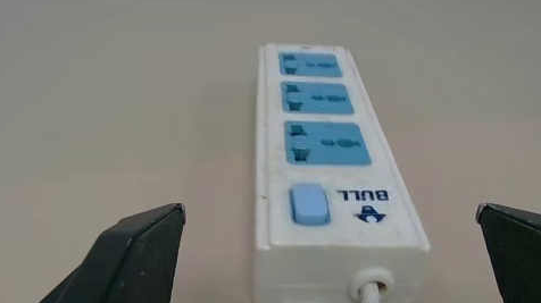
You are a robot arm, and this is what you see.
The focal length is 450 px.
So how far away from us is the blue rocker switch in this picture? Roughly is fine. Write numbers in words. Fifteen centimetres
